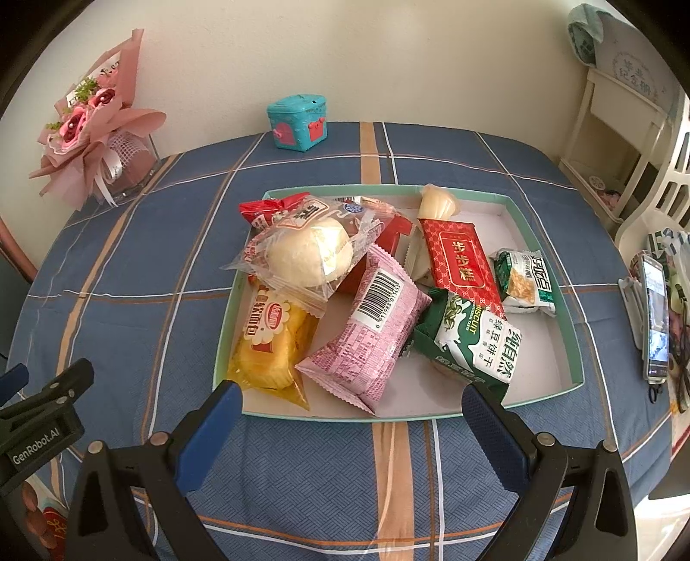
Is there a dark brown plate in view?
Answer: no
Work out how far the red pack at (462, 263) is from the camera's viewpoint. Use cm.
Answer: roughly 20.3 cm
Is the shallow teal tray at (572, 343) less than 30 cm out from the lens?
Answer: yes
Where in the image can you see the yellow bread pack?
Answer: (270, 345)
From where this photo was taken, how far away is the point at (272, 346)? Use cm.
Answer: roughly 15.7 cm
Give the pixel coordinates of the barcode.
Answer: (379, 296)
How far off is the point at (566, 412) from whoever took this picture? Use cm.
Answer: roughly 16.1 cm
